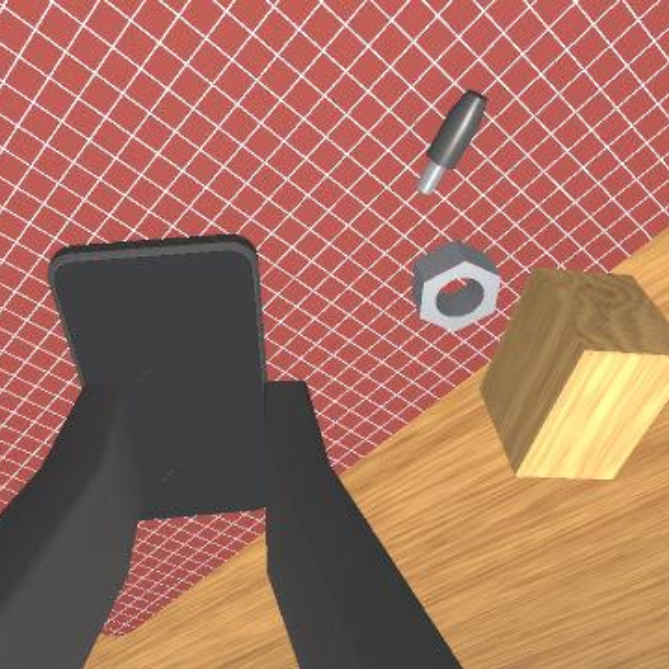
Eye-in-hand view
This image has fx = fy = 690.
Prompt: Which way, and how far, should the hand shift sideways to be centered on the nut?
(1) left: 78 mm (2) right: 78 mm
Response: 2

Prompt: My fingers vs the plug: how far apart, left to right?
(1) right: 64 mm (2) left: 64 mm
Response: 1

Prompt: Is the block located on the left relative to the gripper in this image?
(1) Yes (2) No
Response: 2

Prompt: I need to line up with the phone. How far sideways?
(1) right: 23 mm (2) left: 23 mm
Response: 2

